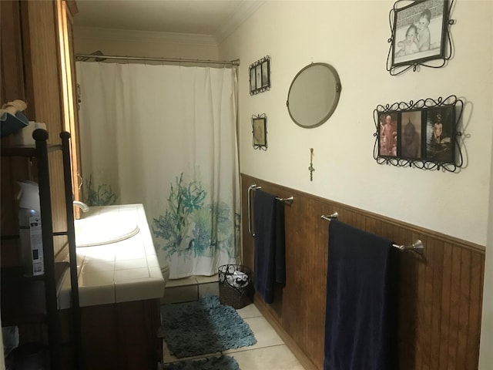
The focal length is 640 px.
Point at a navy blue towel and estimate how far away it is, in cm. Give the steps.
Location: (268, 244)
Endpoints: (267, 193), (269, 302)
Apparent size = √((269 − 267)² + (302 − 193)²) = 109 px
Actual size ≈ 62.1 cm
Depth = focal length × actual size / apparent size = 640 × 62.1 / 109 = 364.6 cm
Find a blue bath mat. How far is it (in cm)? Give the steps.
Location: (202, 327)
Endpoints: (161, 325), (251, 330)
Apparent size = √((251 − 161)² + (330 − 325)²) = 90 px
Actual size ≈ 54.1 cm
Depth = focal length × actual size / apparent size = 640 × 54.1 / 90 = 384.7 cm
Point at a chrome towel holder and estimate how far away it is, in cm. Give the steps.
Location: (412, 247)
Endpoints: (323, 214), (424, 250)
Apparent size = √((424 − 323)² + (250 − 214)²) = 107 px
Actual size ≈ 40.9 cm
Depth = focal length × actual size / apparent size = 640 × 40.9 / 107 = 244.6 cm
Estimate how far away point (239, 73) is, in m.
4.270
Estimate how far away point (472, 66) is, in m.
2.208
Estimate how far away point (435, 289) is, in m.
2.372
